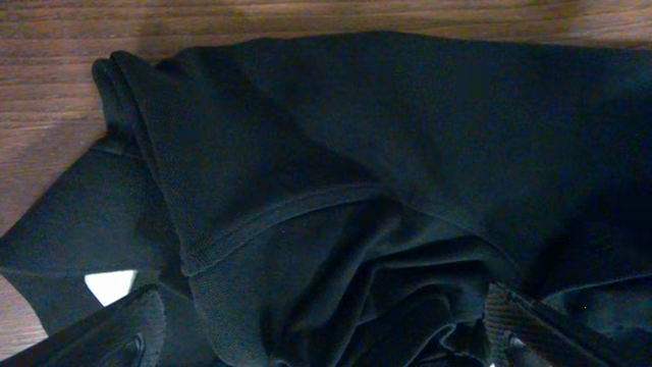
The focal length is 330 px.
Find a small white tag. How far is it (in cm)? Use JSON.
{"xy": [110, 285], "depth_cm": 16.2}
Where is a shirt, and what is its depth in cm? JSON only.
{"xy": [408, 134], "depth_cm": 14.9}
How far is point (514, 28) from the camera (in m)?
0.159
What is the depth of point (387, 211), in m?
0.147
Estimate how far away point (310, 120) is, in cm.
14.3
